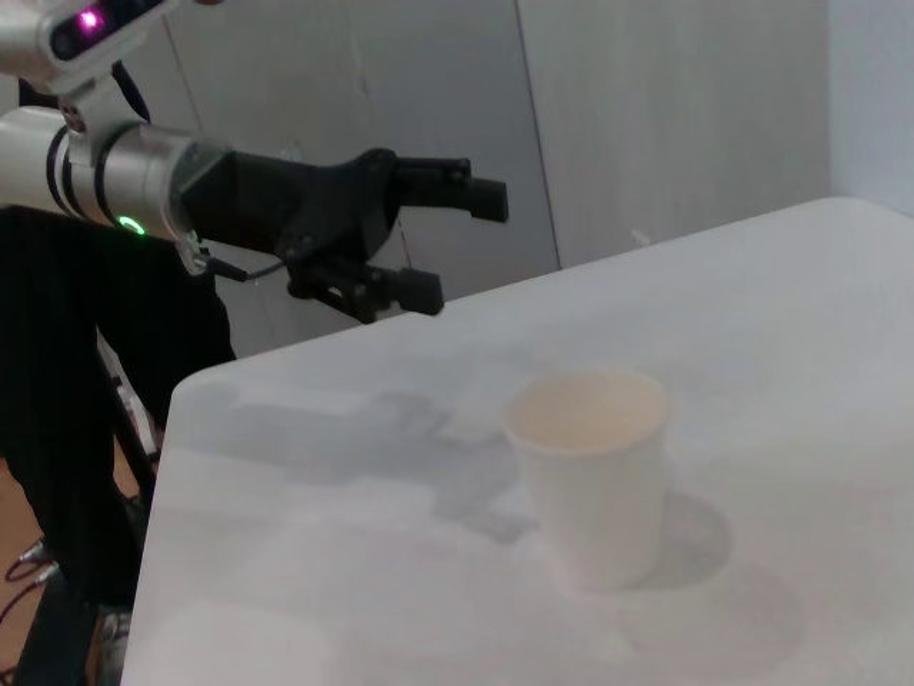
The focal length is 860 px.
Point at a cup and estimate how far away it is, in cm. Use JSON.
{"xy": [589, 465], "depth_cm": 36.0}
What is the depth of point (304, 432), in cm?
58.1
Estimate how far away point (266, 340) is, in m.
2.160
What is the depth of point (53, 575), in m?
1.550
